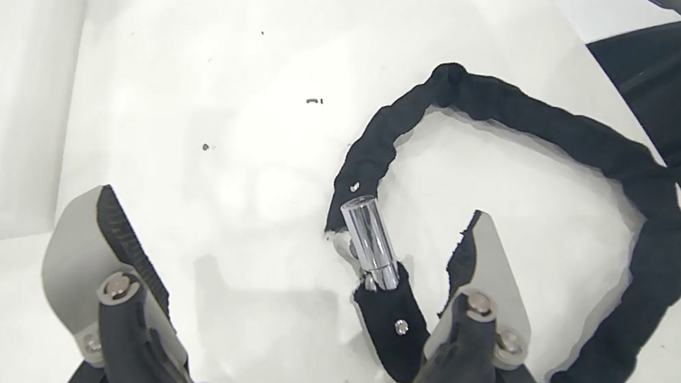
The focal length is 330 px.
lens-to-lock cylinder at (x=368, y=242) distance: 0.168 m.
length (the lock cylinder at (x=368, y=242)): 0.049 m.
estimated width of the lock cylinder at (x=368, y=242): 0.018 m.
